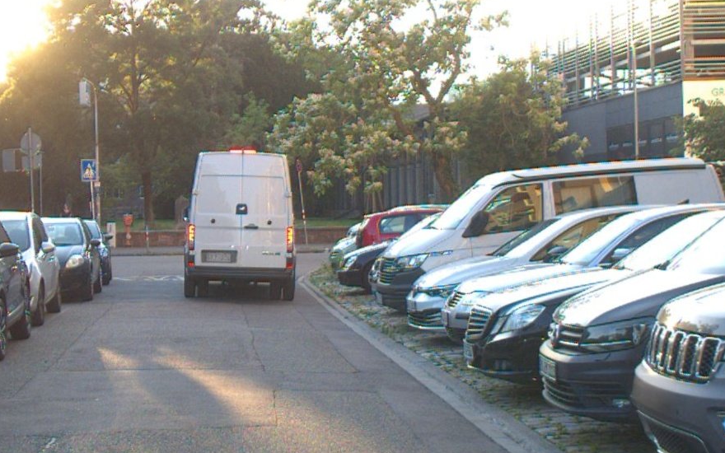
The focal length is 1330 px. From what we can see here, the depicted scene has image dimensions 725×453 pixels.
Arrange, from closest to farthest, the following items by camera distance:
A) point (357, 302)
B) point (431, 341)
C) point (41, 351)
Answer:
1. point (41, 351)
2. point (431, 341)
3. point (357, 302)

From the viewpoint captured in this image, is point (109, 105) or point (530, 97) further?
point (109, 105)

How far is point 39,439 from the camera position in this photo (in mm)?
8979

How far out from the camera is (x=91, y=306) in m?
21.5

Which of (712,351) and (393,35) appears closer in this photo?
(712,351)

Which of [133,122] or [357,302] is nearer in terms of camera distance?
[357,302]

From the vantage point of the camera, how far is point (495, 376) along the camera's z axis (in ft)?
40.8

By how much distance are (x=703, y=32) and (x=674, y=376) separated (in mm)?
58972

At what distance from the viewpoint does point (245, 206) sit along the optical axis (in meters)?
23.3

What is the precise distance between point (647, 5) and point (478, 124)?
30.5ft

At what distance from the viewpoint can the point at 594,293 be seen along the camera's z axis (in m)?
9.27

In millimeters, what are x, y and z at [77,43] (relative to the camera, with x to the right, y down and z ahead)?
(-14398, -8842, 66194)

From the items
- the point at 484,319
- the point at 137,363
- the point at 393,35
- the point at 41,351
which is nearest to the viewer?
the point at 484,319

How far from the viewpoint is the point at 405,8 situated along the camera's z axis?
48268 millimetres

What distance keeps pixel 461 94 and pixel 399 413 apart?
53.2 metres

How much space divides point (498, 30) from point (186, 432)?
42.2 meters

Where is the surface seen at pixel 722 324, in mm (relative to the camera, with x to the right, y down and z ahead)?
(1668, 432, 6360)

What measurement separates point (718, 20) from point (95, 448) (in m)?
52.6

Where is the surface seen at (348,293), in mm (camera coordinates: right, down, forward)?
(-281, 1242, 25808)

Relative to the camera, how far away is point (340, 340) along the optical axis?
1642 cm

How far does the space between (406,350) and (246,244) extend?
828 centimetres

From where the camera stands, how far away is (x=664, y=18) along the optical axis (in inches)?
2197

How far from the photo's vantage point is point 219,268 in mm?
23234
